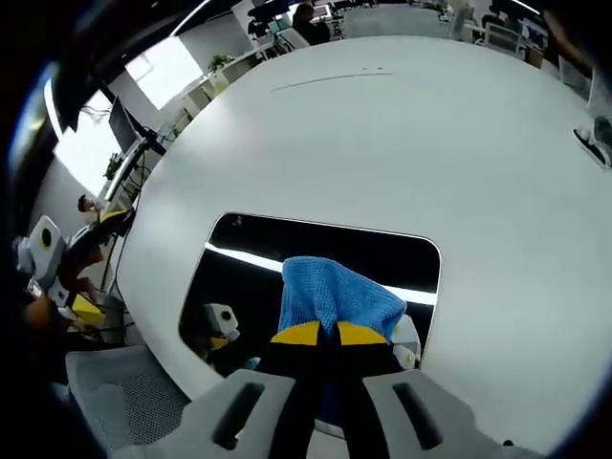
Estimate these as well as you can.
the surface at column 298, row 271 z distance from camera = 5 inches
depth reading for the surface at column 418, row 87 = 9 inches
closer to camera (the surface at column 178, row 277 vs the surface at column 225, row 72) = The surface at column 178, row 277
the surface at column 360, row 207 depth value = 7 inches
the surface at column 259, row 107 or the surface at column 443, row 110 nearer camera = The surface at column 443, row 110
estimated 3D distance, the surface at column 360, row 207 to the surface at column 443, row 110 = 8 inches
